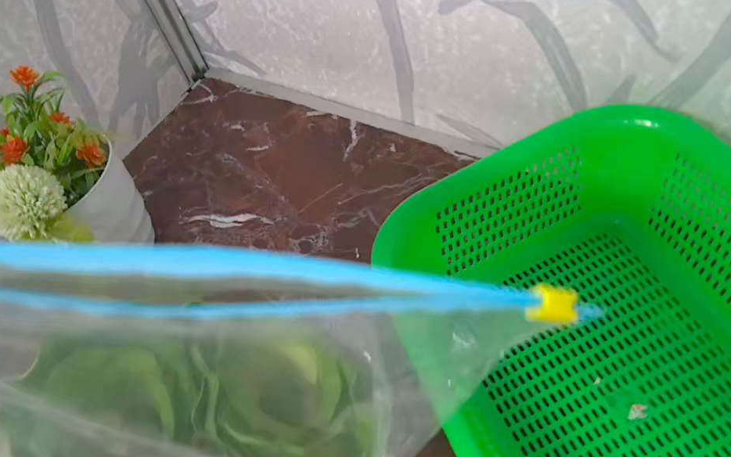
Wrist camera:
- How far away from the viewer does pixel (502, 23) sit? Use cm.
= 50.8
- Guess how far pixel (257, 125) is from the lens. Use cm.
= 70.9
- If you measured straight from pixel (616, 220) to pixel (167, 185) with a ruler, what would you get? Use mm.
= 518
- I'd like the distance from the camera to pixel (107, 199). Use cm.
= 52.6
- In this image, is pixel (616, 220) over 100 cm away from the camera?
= No.
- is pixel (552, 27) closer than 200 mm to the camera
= No.
